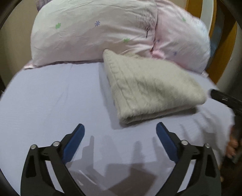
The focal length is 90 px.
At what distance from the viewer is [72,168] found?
8.7 cm

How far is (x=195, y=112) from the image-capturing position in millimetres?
181

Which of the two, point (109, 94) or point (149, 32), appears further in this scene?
point (149, 32)

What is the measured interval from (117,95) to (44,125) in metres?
0.141

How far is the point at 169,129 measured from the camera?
14.6cm

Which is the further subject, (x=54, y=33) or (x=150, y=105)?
(x=54, y=33)

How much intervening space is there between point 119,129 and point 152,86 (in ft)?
0.277

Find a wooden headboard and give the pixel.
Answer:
(222, 49)

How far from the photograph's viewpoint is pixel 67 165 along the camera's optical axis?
0.287ft

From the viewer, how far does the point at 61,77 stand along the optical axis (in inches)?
8.27

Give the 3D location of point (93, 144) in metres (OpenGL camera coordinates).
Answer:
(-0.038, -0.065, -0.117)

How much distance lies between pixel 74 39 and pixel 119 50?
6.37 inches

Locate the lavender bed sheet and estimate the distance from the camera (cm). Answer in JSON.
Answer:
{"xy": [49, 102], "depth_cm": 15.3}

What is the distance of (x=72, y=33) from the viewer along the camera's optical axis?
0.215 meters

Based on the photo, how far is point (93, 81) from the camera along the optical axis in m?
0.210

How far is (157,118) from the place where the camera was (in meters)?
0.160

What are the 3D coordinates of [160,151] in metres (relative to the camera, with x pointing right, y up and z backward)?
(0.061, -0.081, -0.117)

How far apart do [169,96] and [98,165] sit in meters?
0.149

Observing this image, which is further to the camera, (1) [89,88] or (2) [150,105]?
(1) [89,88]

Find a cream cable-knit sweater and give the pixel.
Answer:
(150,89)
